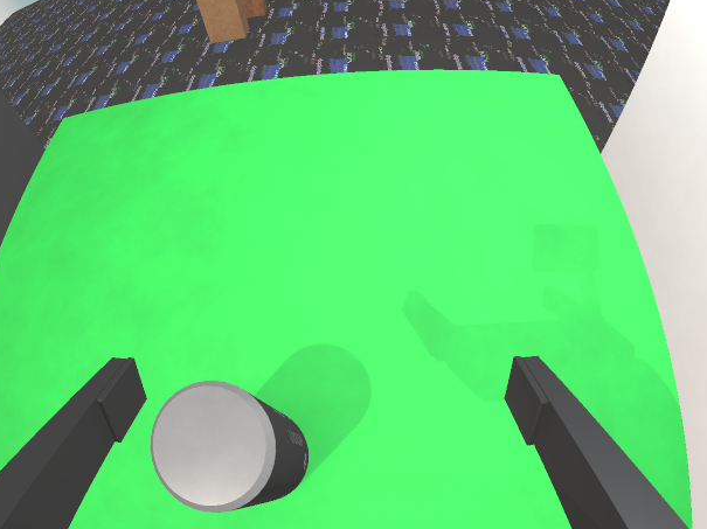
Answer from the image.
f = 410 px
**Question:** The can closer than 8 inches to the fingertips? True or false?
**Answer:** True.

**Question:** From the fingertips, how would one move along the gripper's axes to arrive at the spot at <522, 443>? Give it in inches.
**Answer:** The fingertips need to go 5.6 inches to the right, 6.3 inches down and 4.7 inches forward.

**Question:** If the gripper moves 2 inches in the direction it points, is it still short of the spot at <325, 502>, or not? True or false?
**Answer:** True.

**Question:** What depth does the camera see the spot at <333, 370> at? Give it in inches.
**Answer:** It's about 12.5 inches away.

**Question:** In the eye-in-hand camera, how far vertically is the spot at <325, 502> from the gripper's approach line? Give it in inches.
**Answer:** Roughly 7.6 inches down.

